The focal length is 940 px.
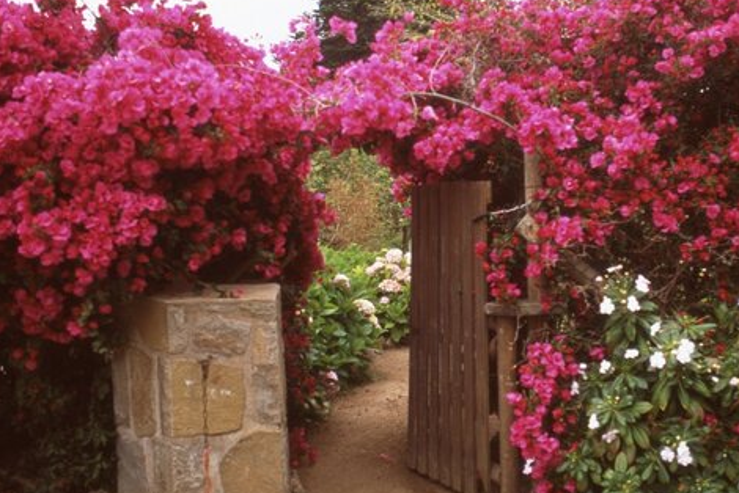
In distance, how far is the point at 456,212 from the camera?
4520mm

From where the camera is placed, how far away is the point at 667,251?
426cm

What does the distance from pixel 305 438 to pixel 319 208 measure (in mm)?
1357

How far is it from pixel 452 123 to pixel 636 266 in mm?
1086

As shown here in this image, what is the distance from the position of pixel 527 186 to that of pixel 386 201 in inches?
342

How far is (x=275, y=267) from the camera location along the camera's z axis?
449 cm

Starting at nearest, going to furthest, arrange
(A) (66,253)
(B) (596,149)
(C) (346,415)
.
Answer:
(A) (66,253) < (B) (596,149) < (C) (346,415)

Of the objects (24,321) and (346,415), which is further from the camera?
(346,415)

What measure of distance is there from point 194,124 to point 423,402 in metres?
2.12

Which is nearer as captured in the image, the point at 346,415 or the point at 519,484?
the point at 519,484

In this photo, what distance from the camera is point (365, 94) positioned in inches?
163

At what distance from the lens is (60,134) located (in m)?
3.60

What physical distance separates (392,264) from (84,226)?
17.4 ft

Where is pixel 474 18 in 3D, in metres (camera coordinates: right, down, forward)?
(0.55, -1.20, 4.90)

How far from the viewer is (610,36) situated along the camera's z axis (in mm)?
4460

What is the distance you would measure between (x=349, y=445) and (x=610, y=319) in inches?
86.1

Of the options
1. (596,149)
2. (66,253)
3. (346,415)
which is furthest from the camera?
(346,415)

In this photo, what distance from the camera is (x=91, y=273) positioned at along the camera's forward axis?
3621 mm

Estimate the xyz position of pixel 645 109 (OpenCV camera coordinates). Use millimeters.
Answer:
(1276, -636, 4291)

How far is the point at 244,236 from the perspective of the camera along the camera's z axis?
13.8 feet

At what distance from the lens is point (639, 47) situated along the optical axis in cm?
452

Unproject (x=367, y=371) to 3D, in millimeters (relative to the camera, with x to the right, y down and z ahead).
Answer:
(-17, 940, 7045)
